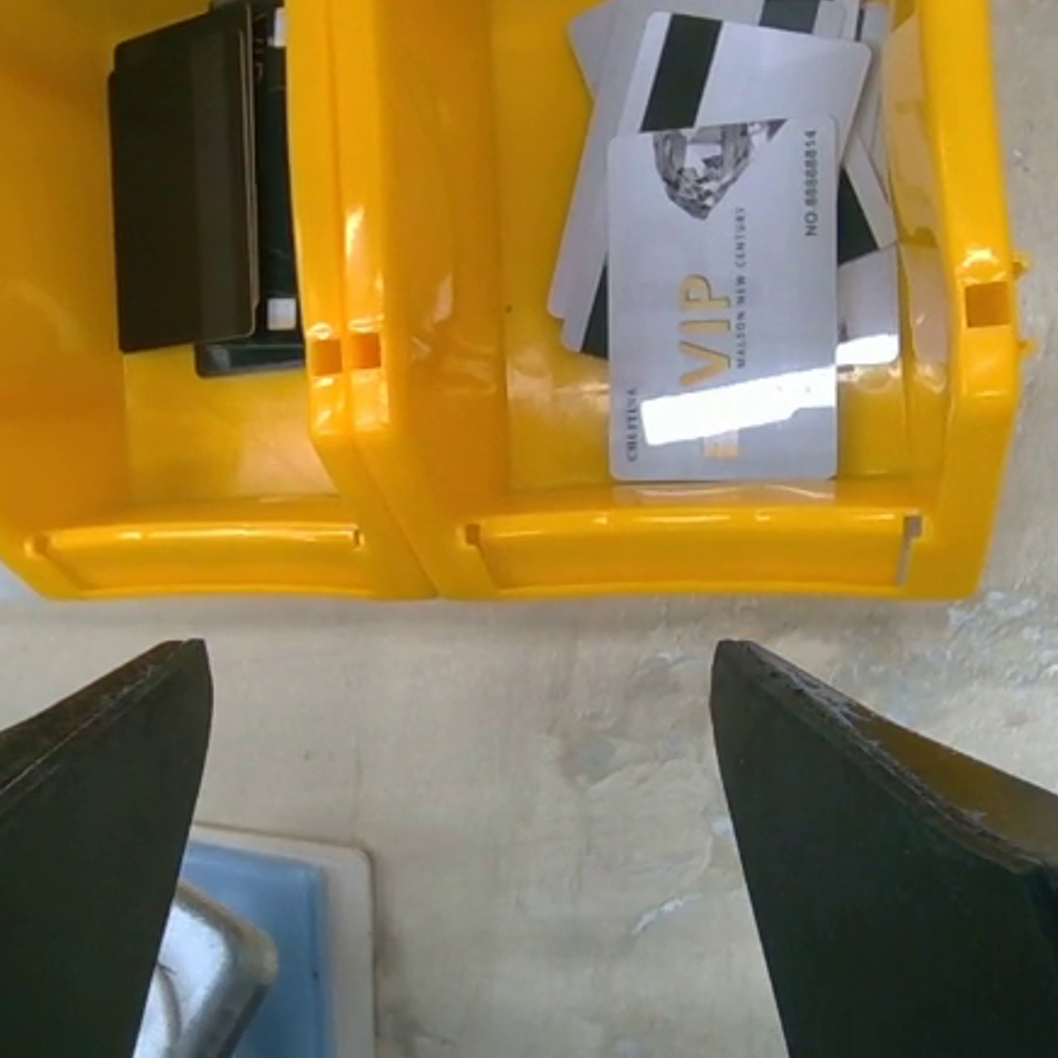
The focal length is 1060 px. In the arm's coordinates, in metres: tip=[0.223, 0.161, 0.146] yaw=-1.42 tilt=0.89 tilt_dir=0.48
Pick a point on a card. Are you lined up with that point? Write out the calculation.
Card: pixel (724, 185)
Where the gripper would land if lowered straight down: (650, 597)
Error right in the picture ≈ 0.021 m
Error up in the picture ≈ 0.100 m
Picture right, in the arm's axes = (cos(yaw), sin(yaw)) = (cos(-1.42), sin(-1.42)) = (0.150, -0.989)
Picture up, in the arm's axes = (-sin(yaw), cos(yaw)) = (0.989, 0.150)
Move = error right × picture right + error up × picture up = 0.021 × (0.150, -0.989) + 0.100 × (0.989, 0.150) = (0.102, -0.006) m
Target = tip + move = (0.223, 0.161) + (0.102, -0.006) = (0.325, 0.155) m
Length of the move = √(0.102² + (-0.006)²) = 0.102 m
Lined up (within 0.02 m)? 0.102 ≥ 0.02, so no
